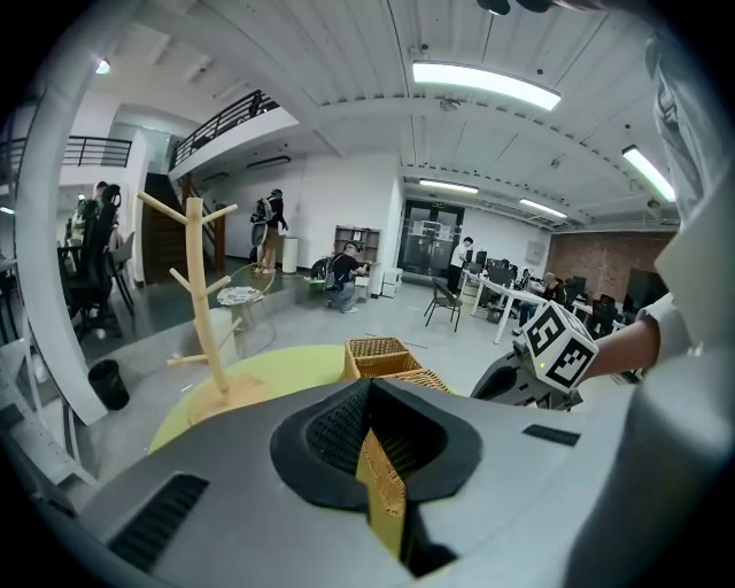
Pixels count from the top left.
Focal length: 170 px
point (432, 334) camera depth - 222 centimeters
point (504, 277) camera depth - 215 centimeters
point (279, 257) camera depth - 371 centimeters
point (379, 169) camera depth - 279 centimeters
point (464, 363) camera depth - 166 centimeters
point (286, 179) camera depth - 324 centimeters
